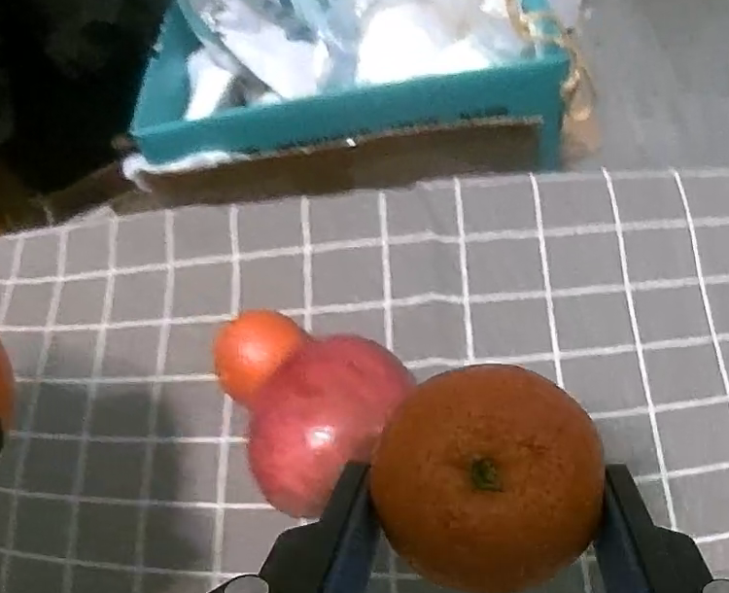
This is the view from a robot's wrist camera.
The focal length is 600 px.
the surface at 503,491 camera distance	8.8 cm.
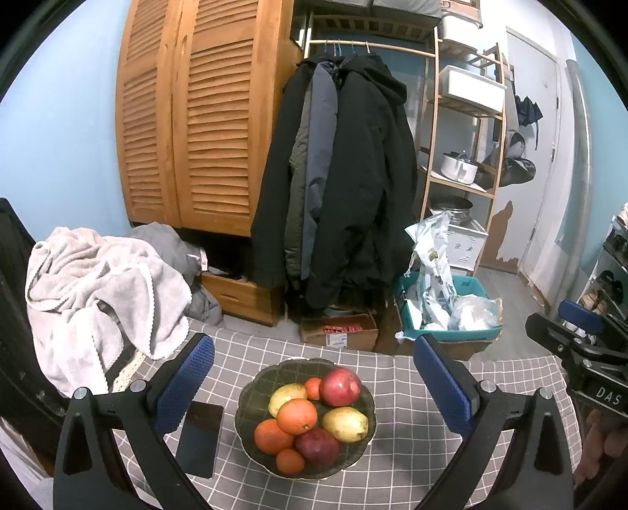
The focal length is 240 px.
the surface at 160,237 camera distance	73.0 cm.
